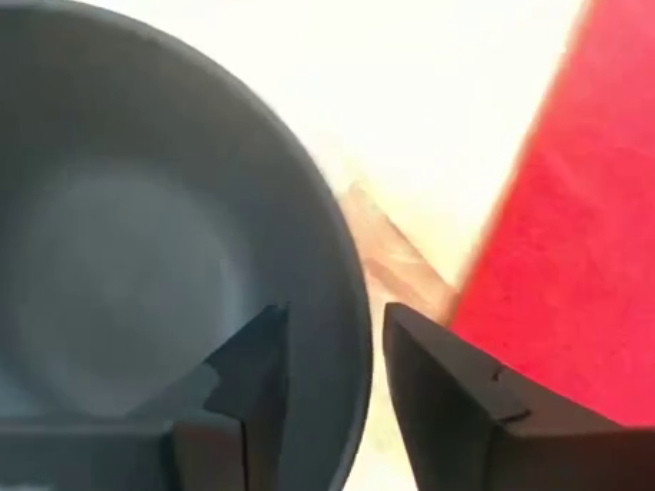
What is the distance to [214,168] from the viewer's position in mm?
129

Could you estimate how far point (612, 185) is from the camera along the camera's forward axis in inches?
6.48

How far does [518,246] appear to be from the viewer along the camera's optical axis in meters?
0.168

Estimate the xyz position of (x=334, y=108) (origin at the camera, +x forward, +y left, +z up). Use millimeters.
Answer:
(163, -2, 48)

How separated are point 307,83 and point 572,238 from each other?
107 mm

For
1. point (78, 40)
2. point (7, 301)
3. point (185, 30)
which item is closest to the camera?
point (78, 40)

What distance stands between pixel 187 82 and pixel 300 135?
0.061 meters

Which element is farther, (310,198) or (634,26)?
(634,26)

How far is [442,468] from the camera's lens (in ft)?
0.235

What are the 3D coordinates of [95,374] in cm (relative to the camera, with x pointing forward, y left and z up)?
(14.8, 7.7, -4.3)

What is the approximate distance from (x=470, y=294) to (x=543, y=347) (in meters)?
0.032

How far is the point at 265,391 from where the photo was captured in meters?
0.064

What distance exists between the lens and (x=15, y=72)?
0.333ft

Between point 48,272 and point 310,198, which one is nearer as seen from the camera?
point 310,198

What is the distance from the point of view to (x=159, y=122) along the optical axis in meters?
0.120

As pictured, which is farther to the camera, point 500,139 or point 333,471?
point 500,139

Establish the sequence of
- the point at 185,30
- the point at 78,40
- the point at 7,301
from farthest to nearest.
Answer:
1. the point at 185,30
2. the point at 7,301
3. the point at 78,40

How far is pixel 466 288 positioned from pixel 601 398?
2.44 inches

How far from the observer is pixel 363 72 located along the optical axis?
0.162 meters

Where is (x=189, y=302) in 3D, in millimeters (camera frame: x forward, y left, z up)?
(149, 45, -19)

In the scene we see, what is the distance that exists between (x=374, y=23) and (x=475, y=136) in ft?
0.173

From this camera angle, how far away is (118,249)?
0.470 ft
